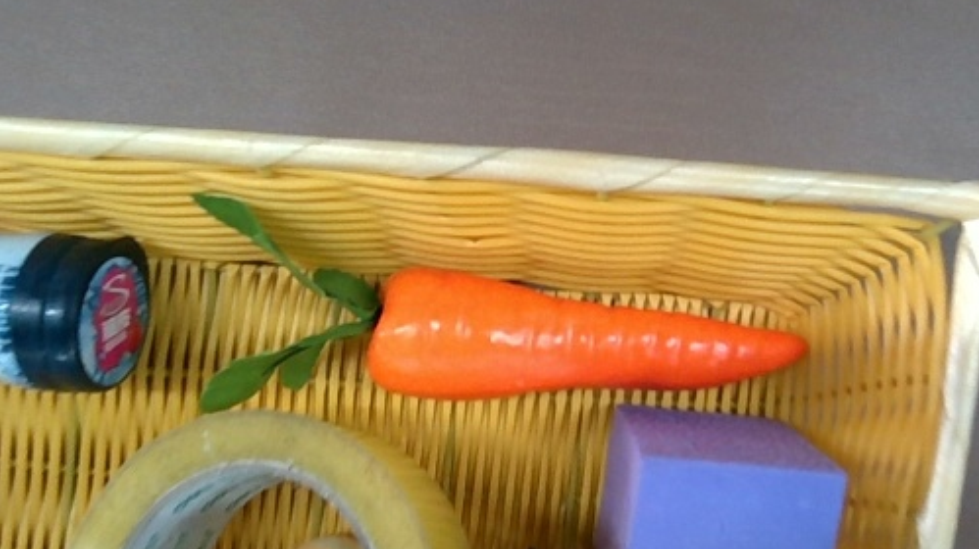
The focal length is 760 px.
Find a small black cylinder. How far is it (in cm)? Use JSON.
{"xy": [57, 312], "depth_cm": 21.4}
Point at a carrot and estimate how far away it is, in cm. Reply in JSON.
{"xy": [566, 338], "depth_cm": 23.7}
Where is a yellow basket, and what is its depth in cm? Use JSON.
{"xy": [507, 171], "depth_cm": 19.8}
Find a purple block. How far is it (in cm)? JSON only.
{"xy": [724, 520], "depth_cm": 21.4}
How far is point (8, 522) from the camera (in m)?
0.270
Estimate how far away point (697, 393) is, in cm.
26.9
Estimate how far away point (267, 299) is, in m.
0.264
